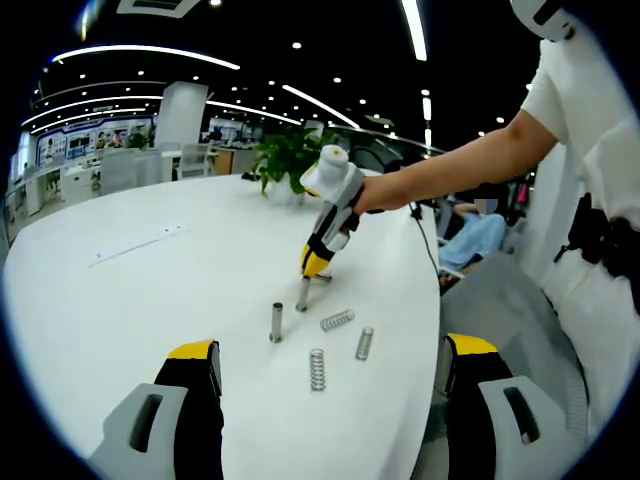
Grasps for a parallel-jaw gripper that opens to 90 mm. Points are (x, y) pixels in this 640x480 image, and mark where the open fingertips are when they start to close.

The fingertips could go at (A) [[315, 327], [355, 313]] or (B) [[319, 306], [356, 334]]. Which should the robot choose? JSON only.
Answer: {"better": "A", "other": "blocked"}

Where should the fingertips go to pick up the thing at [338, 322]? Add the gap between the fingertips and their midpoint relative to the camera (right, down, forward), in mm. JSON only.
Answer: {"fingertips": [[312, 329], [358, 312]], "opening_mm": 86, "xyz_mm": [13, 115, 296]}

